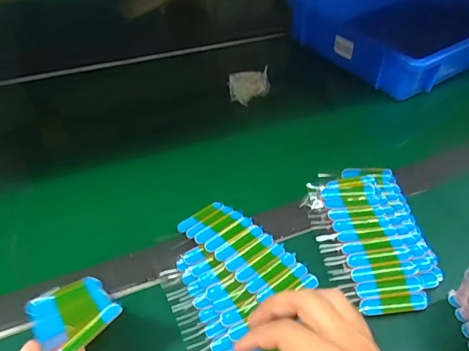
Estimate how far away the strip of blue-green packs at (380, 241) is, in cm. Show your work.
Endpoints: (344, 170), (418, 310)
True size ≈ 16.9 cm
Size in pixels = √((418 − 344)² + (310 − 170)²) = 158 px
Focal length ≈ 430 px
Depth = focal length × true size / size in pixels = 430 × 16.9 / 158 = 46.0 cm
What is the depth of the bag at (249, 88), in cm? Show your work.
Endpoints: (229, 92), (269, 83)
True size ≈ 6.3 cm
Size in pixels = √((269 − 229)² + (92 − 83)²) = 41 px
Depth = focal length × true size / size in pixels = 430 × 6.3 / 41 = 66.1 cm
